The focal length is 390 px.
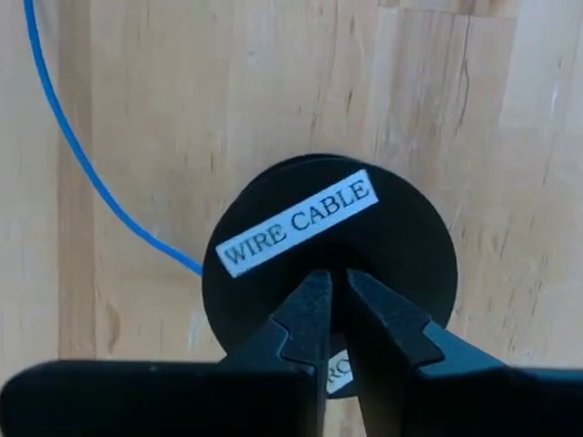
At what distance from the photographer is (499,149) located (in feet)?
0.430

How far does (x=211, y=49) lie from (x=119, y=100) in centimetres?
3.4

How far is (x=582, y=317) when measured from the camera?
14.1cm

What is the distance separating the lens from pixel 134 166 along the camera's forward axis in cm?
13.0

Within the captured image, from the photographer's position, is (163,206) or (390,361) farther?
(163,206)

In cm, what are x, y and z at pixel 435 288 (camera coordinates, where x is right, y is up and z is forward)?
(4.0, -1.9, 10.9)

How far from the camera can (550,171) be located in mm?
133

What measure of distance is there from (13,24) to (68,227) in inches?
2.58

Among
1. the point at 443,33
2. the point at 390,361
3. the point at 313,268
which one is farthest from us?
the point at 443,33

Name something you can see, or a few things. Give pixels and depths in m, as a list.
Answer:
- round black spool (407, 248): 0.107 m

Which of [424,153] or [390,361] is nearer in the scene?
[390,361]

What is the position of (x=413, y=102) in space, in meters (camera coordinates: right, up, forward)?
(0.040, 0.038, 0.128)

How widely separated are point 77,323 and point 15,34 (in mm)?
97

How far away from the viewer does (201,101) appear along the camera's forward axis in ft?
0.416

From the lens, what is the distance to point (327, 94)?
0.127 m

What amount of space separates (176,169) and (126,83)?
0.031m

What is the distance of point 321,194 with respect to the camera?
10.4 centimetres

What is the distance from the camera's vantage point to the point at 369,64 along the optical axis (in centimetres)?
12.6
